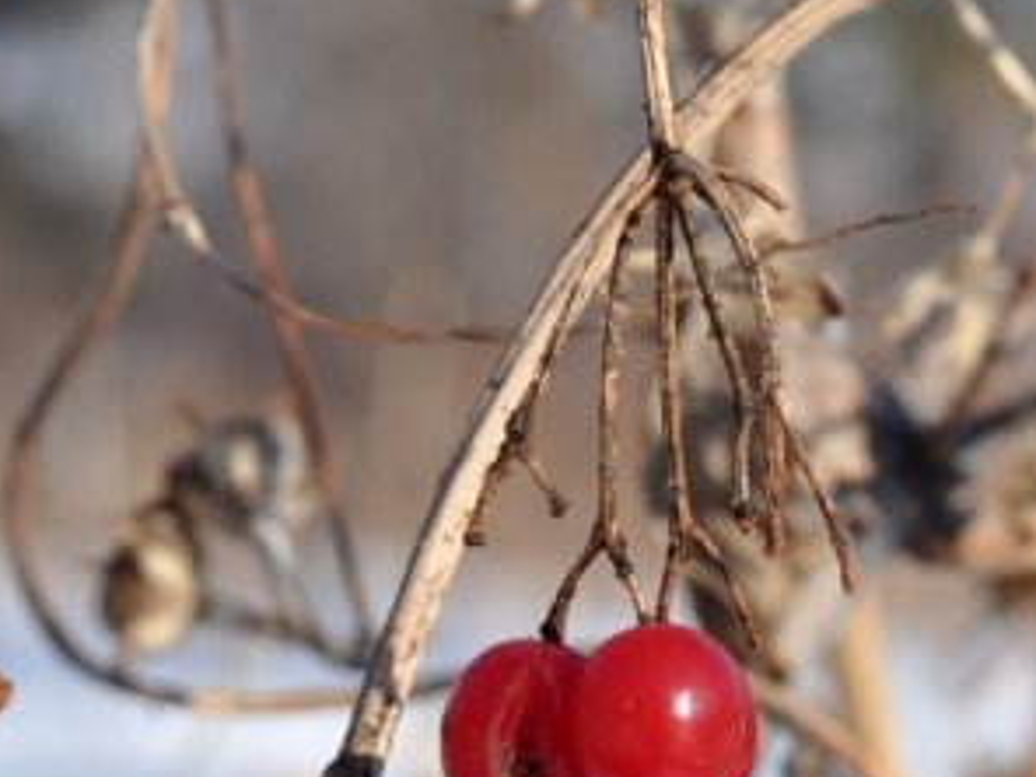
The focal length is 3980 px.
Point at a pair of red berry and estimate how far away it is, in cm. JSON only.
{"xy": [603, 729], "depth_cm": 18.2}
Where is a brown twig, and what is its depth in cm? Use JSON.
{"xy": [271, 250], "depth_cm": 26.5}
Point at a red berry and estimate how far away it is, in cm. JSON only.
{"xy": [666, 726], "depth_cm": 18.0}
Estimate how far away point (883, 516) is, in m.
0.275
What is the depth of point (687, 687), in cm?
18.1
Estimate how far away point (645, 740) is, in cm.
18.1
